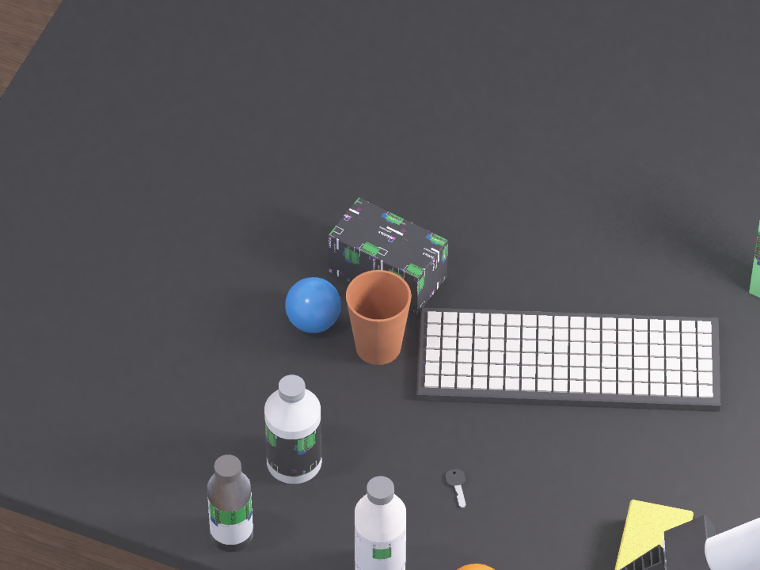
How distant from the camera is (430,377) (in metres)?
3.891

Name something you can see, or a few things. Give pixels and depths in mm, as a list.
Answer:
- bottle [293,431]: 3736 mm
- keyboard [568,359]: 3912 mm

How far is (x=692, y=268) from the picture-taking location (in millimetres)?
4014

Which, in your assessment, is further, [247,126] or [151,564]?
[151,564]

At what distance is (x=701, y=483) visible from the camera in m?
3.819

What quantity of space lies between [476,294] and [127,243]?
43.4cm

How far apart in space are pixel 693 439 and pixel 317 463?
17.43 inches

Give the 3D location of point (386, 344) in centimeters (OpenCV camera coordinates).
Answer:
(0.8, 7.1, 388.5)

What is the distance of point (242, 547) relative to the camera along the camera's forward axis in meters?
3.759

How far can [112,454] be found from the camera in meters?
3.842

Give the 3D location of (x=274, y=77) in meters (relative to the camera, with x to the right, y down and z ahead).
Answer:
(-0.135, -0.265, 4.204)

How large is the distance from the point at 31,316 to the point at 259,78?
465mm

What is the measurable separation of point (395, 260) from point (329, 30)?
44.9 cm

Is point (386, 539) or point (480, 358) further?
point (480, 358)

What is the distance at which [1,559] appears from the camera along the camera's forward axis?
4.850m

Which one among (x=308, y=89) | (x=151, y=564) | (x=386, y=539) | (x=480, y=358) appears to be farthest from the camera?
(x=151, y=564)

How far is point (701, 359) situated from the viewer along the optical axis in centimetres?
390.7

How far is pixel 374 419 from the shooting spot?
387.3cm
